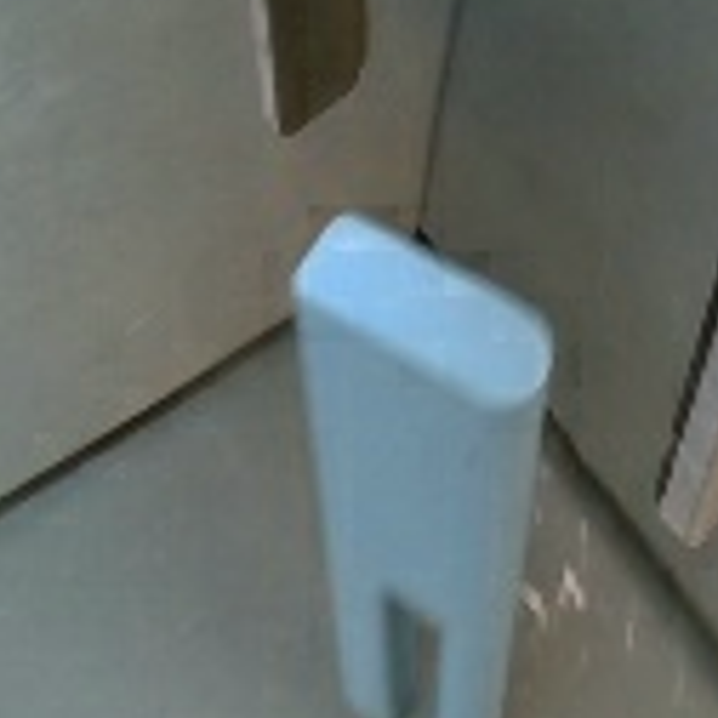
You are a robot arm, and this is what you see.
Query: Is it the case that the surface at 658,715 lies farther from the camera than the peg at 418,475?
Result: Yes
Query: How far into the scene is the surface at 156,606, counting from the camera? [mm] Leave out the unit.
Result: 317
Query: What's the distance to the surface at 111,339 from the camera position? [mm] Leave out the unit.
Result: 346
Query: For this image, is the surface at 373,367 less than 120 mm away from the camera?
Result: No
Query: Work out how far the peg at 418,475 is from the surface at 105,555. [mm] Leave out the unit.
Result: 175
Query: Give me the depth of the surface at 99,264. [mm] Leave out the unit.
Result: 343
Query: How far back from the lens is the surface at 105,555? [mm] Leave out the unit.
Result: 328
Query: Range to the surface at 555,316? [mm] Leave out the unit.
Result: 339
